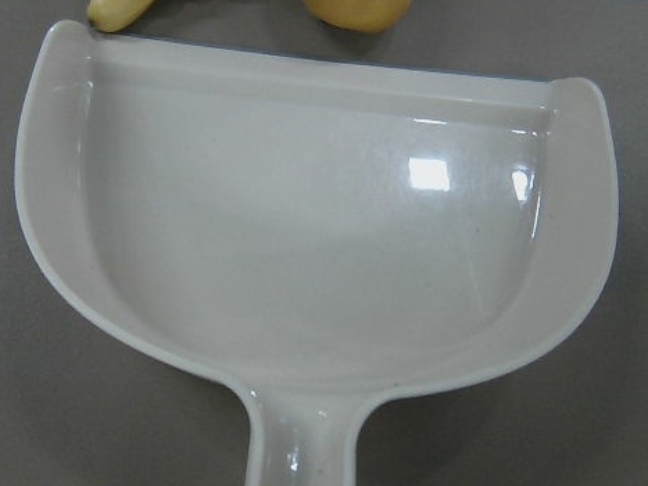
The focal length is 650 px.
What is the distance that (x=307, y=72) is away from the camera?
30.2cm

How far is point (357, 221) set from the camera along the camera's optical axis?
0.920 ft

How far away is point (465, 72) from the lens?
12.41 inches

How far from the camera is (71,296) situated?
0.195 metres

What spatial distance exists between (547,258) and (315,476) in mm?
144

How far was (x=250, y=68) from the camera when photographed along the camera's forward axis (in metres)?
0.299

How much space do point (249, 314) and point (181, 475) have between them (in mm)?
67

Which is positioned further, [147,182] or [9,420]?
[147,182]

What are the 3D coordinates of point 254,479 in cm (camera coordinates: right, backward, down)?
(-2.0, -17.9, 6.7)

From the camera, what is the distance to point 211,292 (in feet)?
0.861

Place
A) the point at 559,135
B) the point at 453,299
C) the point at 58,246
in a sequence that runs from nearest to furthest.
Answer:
the point at 58,246 → the point at 453,299 → the point at 559,135

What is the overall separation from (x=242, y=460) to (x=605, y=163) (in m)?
0.187

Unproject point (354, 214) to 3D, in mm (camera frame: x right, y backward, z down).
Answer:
(13, -282, -12)

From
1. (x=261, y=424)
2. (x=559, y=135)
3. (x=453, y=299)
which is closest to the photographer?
(x=261, y=424)

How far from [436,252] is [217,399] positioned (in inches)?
4.35

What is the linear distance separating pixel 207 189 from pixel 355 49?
4.01 inches

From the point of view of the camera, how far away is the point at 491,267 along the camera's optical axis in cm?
27.9

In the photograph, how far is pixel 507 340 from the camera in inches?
9.97

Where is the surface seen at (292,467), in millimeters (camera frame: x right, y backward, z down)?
(-9, -190, 67)

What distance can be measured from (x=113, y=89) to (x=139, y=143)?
3.0 cm

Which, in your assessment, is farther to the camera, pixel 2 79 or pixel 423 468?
pixel 2 79

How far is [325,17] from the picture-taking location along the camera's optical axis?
297 millimetres

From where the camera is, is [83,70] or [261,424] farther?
[83,70]
